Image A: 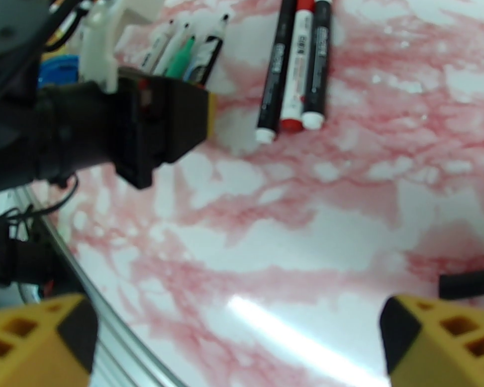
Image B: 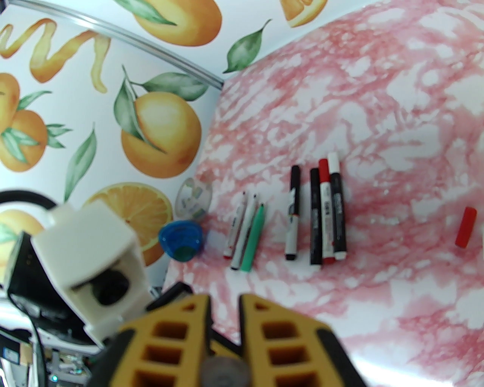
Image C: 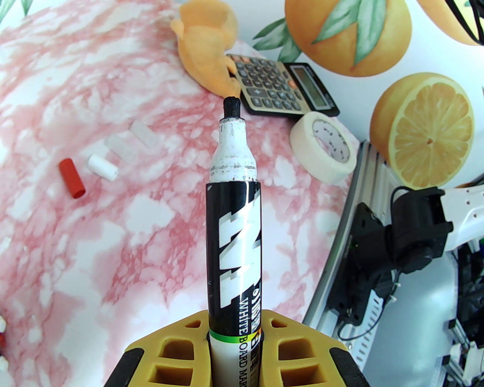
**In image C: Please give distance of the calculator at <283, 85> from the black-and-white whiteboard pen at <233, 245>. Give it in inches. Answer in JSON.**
{"answer_in": 16.2}

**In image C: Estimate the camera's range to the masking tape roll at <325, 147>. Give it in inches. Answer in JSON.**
{"answer_in": 14.7}

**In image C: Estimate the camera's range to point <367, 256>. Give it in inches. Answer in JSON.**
{"answer_in": 11.8}

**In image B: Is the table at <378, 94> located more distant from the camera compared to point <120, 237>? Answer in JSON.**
{"answer": true}

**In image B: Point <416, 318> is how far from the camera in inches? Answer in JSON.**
{"answer_in": 6.3}

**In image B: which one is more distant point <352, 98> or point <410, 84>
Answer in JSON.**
{"answer": "point <352, 98>"}

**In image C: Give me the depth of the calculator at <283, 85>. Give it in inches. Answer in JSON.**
{"answer_in": 16.1}

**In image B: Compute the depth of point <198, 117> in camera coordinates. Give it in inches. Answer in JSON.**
{"answer_in": 32.5}

